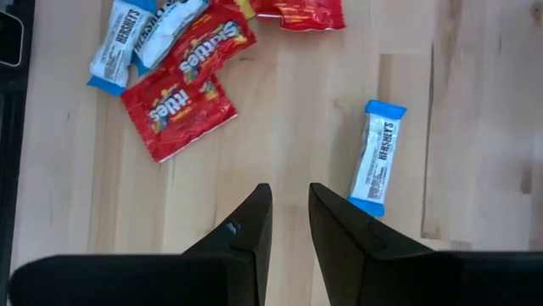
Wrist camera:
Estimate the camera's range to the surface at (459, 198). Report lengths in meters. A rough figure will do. about 0.23 m
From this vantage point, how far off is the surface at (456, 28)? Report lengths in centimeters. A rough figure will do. about 23 cm
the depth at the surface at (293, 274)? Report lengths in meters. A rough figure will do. about 0.24 m
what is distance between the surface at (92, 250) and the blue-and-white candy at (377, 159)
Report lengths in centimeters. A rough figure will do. about 26 cm
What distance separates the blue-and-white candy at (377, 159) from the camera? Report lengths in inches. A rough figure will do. about 9 in
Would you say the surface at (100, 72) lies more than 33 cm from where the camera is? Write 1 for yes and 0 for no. 0
